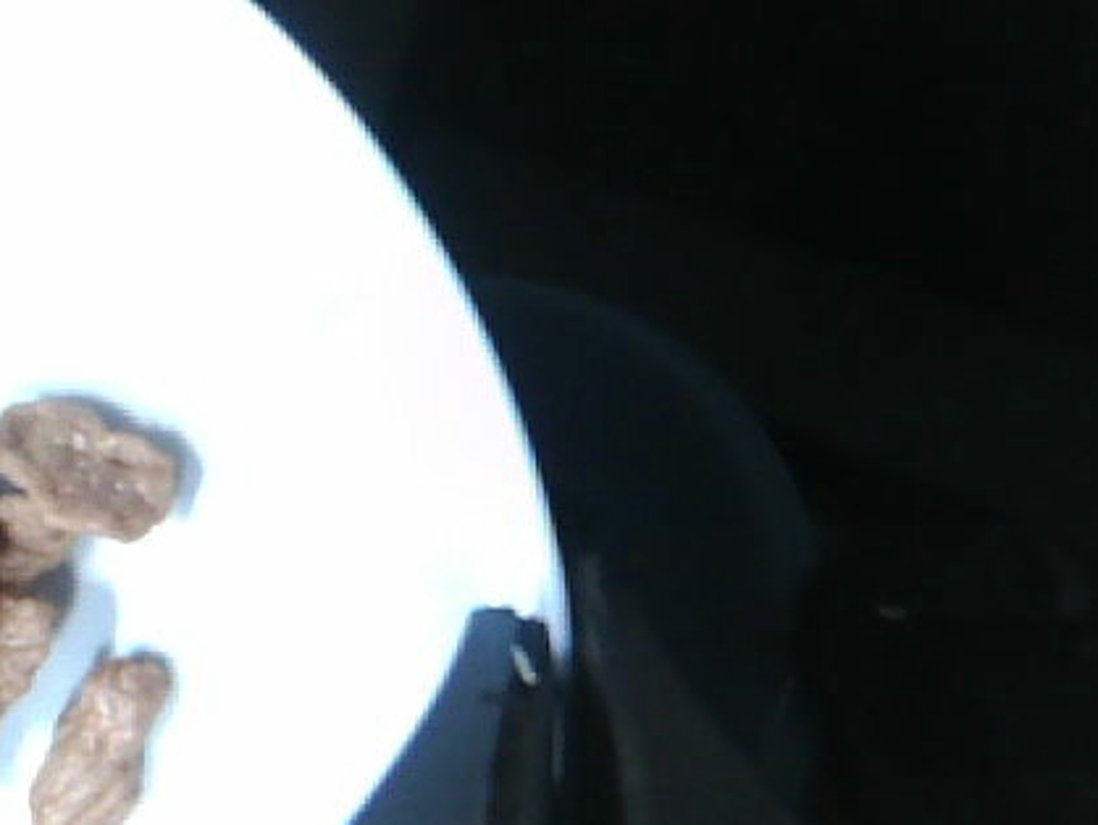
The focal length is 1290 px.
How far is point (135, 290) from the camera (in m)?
0.142
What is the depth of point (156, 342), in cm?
14.3
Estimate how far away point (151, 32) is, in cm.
12.8
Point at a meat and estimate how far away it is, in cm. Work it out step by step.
Position in the image: (85, 792)
Edge pixels: (57, 739), (142, 773)
Span in pixels = sqrt((142 - 57)**2 + (773 - 739)**2) = 92 px
Physical span ~ 1.0 cm
Distance = focal length * physical span / span in pixels = 1290 * 1.0 / 92 = 14.0 cm
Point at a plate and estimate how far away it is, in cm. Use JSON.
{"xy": [22, 156], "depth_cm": 14.2}
